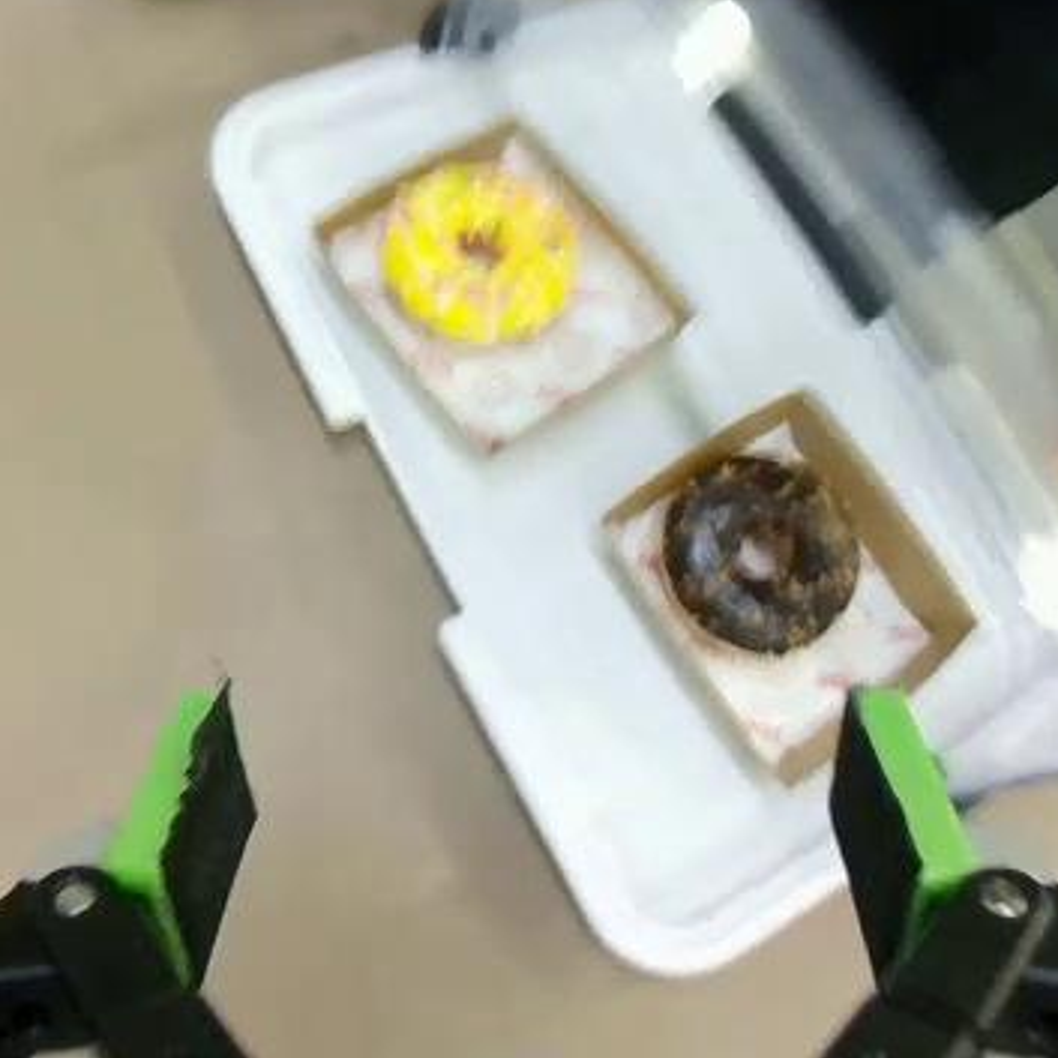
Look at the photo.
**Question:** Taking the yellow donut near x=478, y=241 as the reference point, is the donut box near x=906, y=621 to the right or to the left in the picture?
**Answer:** right

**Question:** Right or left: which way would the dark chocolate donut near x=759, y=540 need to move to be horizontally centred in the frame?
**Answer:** left

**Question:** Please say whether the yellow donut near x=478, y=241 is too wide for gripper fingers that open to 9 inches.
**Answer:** no

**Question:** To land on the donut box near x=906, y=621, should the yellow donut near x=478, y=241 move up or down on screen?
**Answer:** down

